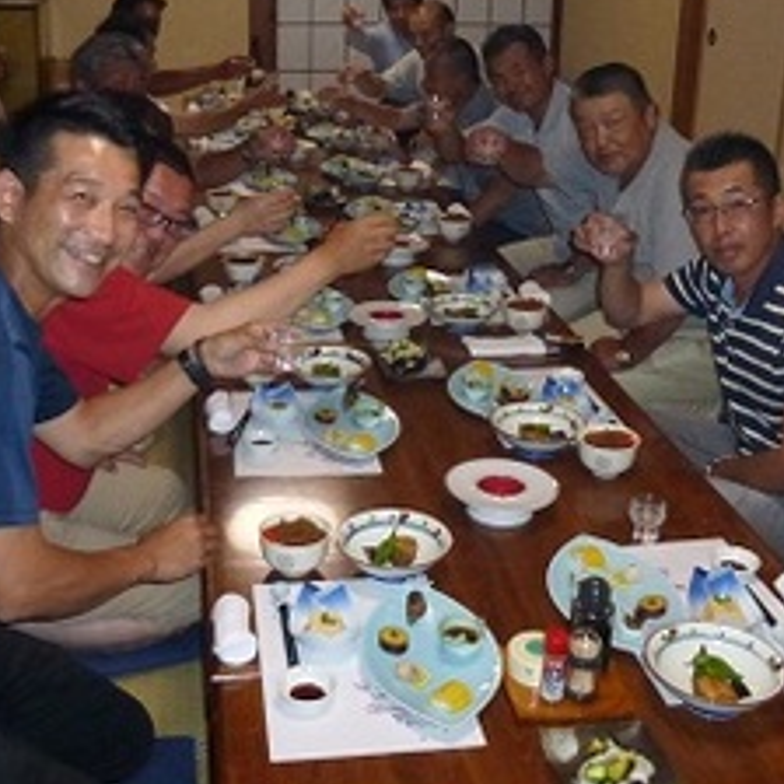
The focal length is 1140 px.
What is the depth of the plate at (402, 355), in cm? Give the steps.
Endpoints: (375, 357), (430, 357)
Real size ≈ 12.6 cm
Apparent size = 430 - 375 = 55 px
Distance from the camera = focal length * real size / apparent size = 1140 * 12.6 / 55 = 261.2 cm
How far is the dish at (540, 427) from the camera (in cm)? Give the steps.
Endpoints: (491, 428), (579, 428)
Real size ≈ 17.2 cm
Apparent size = 579 - 491 = 88 px
Distance from the camera = focal length * real size / apparent size = 1140 * 17.2 / 88 = 222.8 cm
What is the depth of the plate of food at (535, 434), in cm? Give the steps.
Endpoints: (491, 427), (580, 427)
Real size ≈ 17.2 cm
Apparent size = 580 - 491 = 89 px
Distance from the camera = focal length * real size / apparent size = 1140 * 17.2 / 89 = 220.3 cm
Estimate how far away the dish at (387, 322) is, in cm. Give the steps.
Endpoints: (349, 319), (425, 319)
Real size ≈ 18.3 cm
Apparent size = 425 - 349 = 76 px
Distance from the camera = focal length * real size / apparent size = 1140 * 18.3 / 76 = 274.5 cm
